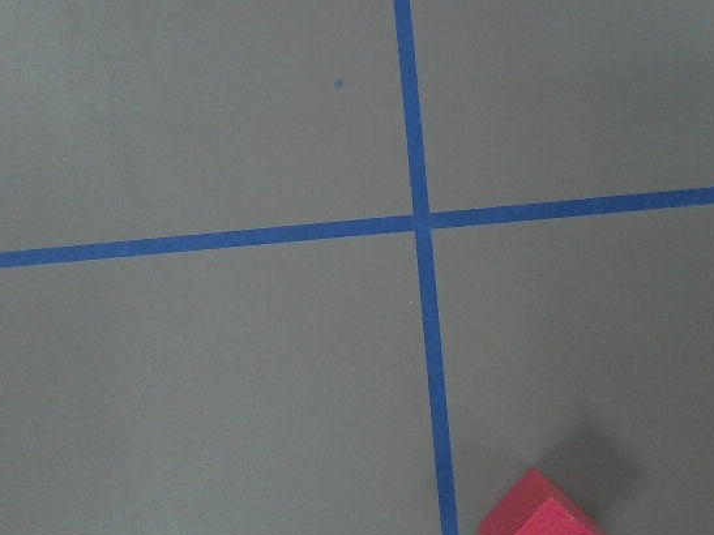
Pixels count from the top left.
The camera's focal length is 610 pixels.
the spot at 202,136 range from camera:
38.2 centimeters
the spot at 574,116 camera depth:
35.7 centimeters
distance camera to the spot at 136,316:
38.8 centimeters
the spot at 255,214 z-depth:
37.9 centimeters
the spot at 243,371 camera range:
38.0 centimeters
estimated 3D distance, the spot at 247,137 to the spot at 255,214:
4.8 centimeters
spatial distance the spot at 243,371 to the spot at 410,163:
16.5 centimeters
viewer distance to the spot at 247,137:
37.9 centimeters
